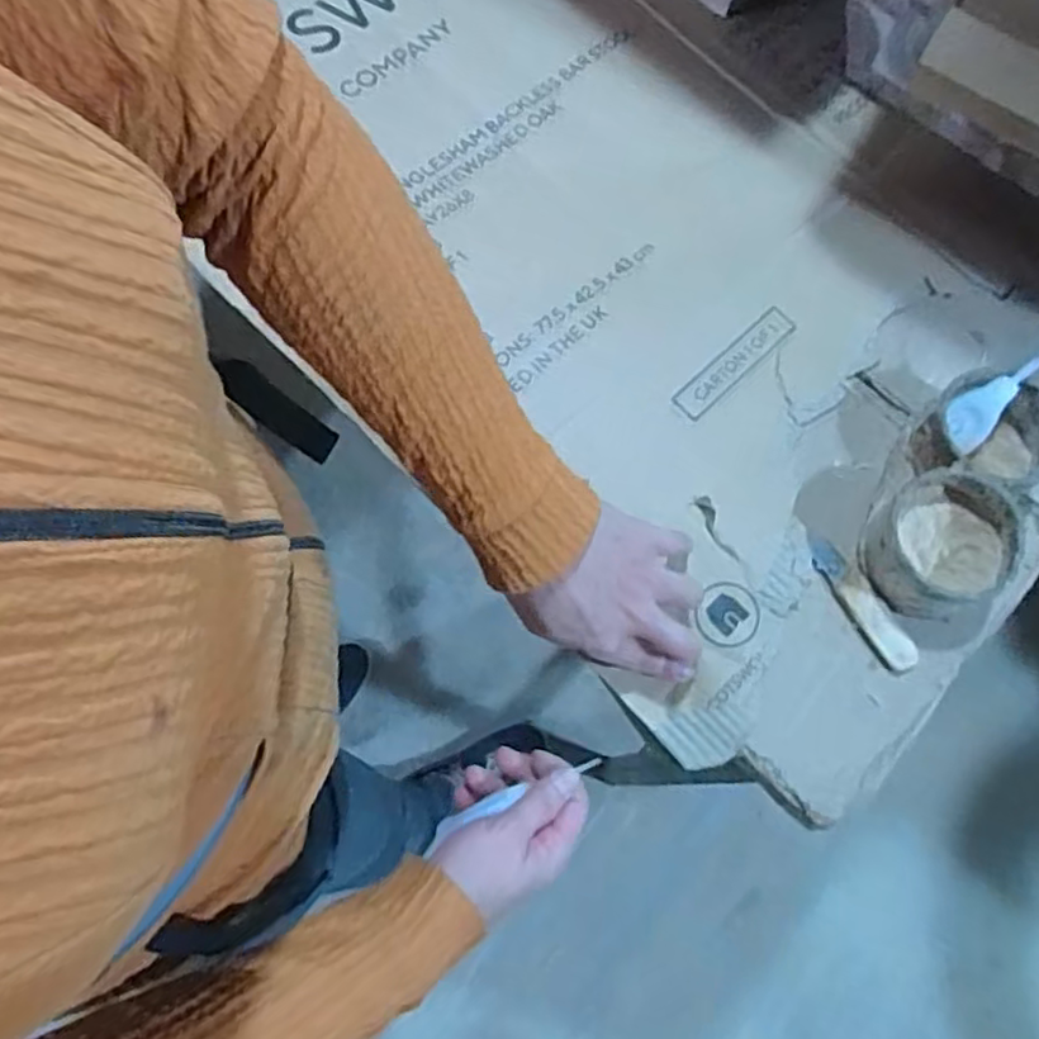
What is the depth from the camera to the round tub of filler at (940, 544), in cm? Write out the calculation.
Edges: (860, 542), (1022, 541)
Real span across the line of sight ≈ 10.1 cm
Apparent span = √((1022 - 860)² + (542 - 541)²) = 162 px
Focal length ≈ 810 px
Depth = focal length × real span / apparent span = 810 × 10.1 / 162 = 50.5 cm
